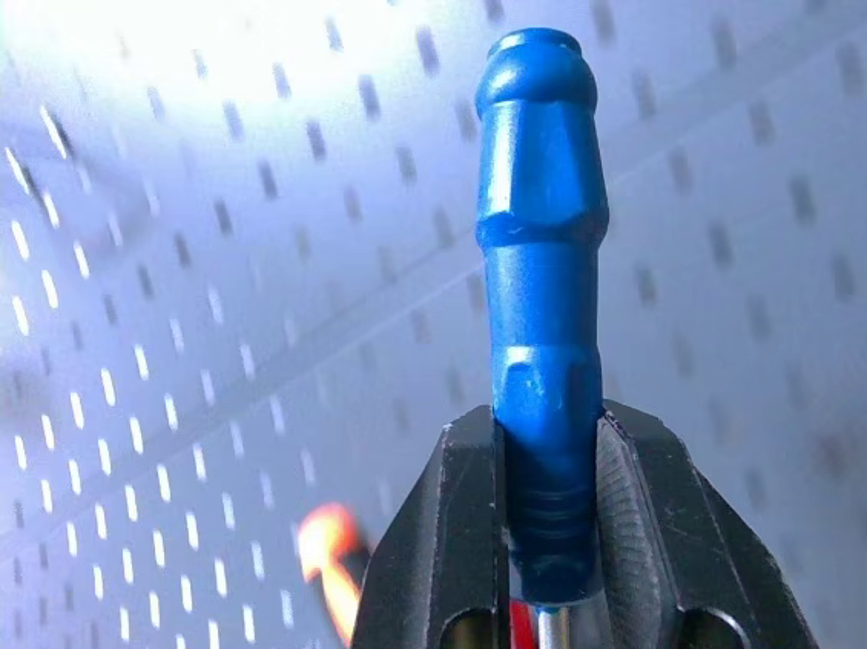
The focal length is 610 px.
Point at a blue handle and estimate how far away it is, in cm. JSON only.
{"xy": [543, 215], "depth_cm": 8.9}
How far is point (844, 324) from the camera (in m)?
0.186
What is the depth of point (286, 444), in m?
0.261
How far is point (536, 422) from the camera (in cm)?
9.0
